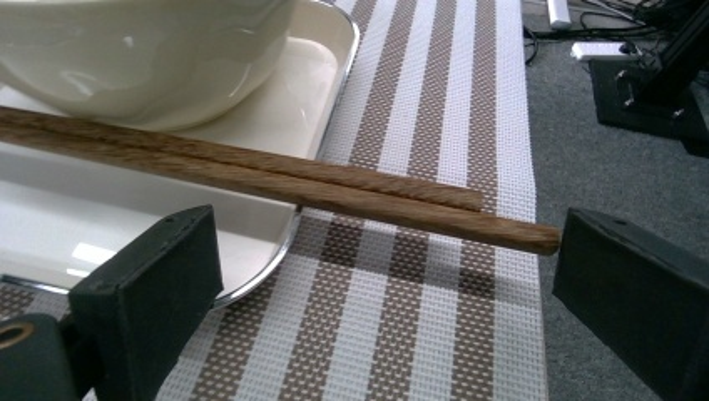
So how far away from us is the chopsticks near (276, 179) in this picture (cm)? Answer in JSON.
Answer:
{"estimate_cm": 10.4}
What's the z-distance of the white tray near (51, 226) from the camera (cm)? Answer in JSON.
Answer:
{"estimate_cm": 11.9}
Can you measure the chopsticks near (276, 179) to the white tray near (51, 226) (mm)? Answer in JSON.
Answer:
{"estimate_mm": 81}
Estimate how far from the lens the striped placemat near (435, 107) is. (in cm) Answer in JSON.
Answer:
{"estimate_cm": 15.7}
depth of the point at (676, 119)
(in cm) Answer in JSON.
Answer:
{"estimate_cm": 104.9}
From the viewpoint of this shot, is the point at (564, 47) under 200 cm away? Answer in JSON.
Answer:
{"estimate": true}
